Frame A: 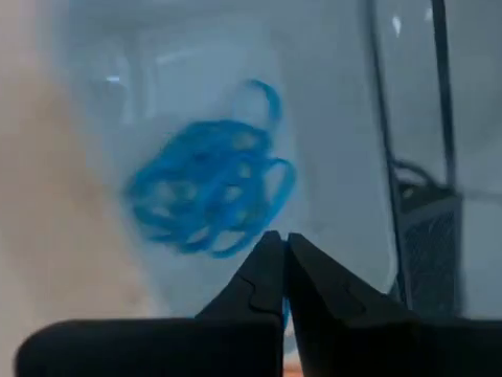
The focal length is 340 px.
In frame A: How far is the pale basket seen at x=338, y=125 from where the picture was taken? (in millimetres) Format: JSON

{"result_mm": 204}

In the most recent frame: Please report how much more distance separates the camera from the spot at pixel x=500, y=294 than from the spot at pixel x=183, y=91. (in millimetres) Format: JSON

{"result_mm": 1743}

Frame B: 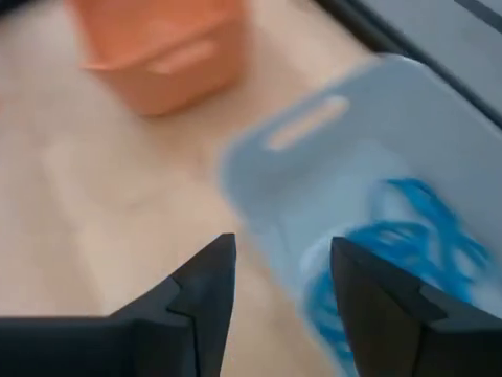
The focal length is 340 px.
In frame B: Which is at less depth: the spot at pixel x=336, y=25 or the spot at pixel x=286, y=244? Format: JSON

{"result": "spot at pixel x=286, y=244"}

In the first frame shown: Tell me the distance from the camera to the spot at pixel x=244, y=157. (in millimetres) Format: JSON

{"result_mm": 235}

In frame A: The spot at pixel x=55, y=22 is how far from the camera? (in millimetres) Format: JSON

{"result_mm": 184}

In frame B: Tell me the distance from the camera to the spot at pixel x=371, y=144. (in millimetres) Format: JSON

{"result_mm": 266}

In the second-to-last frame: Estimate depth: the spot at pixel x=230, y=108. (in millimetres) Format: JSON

{"result_mm": 229}

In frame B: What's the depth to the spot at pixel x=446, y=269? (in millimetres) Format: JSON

{"result_mm": 217}

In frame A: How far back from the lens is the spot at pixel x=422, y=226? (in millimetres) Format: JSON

{"result_mm": 746}

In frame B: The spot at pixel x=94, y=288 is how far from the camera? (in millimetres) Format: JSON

{"result_mm": 253}

